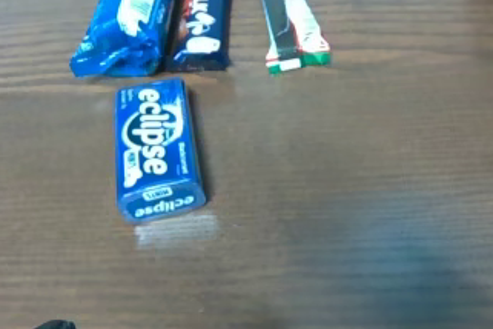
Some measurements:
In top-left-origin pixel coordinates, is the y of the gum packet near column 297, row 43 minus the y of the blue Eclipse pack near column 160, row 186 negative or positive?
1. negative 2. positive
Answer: 1. negative
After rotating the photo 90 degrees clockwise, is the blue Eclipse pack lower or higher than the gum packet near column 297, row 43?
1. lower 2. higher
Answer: 2. higher
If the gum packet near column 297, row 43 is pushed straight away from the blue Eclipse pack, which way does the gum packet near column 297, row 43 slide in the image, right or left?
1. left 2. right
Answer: 2. right
